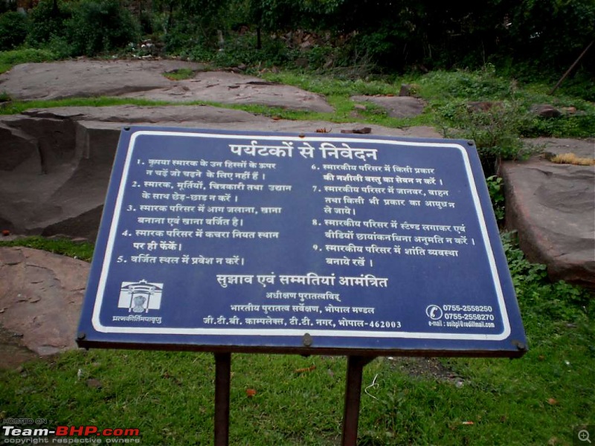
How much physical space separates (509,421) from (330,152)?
74.9 inches

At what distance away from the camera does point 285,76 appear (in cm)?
938

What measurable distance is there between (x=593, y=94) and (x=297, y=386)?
9241 millimetres

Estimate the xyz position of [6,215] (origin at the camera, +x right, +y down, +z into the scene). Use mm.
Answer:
(-2707, -73, 4816)

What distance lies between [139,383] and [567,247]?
10.6ft

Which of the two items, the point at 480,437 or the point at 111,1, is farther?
the point at 111,1

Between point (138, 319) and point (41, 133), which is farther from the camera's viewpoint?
point (41, 133)

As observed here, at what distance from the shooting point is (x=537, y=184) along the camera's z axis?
185 inches

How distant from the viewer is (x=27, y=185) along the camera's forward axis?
5027mm

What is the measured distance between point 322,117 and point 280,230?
4.54 m

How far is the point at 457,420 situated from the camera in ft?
9.70

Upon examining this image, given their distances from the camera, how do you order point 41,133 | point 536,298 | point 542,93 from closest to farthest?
point 536,298
point 41,133
point 542,93

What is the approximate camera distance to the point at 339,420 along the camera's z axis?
2941 millimetres

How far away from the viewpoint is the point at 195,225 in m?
2.05

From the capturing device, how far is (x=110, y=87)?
7.45 meters

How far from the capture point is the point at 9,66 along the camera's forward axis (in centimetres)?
1048

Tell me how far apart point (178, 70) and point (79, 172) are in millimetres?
5121

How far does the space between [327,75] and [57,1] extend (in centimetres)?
1035

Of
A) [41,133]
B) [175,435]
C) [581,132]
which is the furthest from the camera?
[581,132]

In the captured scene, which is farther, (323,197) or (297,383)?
(297,383)

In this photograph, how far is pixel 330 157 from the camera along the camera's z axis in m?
2.31

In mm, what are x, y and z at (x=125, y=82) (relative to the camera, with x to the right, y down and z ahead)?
(-2586, -2106, 7781)

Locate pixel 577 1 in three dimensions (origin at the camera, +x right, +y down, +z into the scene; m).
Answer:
(5.46, -4.33, 10.10)
